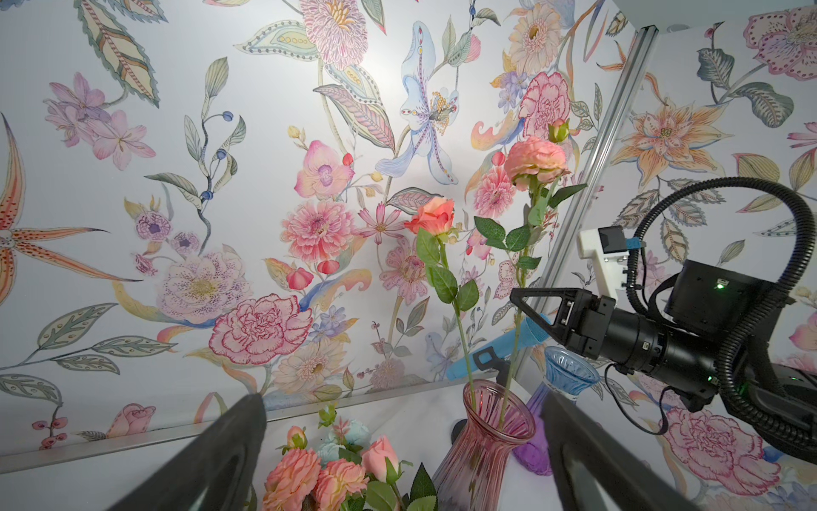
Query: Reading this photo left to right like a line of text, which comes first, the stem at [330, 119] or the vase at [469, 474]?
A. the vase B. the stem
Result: B. the stem
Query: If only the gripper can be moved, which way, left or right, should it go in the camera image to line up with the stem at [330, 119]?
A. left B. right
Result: A. left
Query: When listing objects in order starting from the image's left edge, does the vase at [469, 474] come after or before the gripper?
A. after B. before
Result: A. after
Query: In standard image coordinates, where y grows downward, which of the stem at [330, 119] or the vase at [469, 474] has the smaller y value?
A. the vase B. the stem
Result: B. the stem
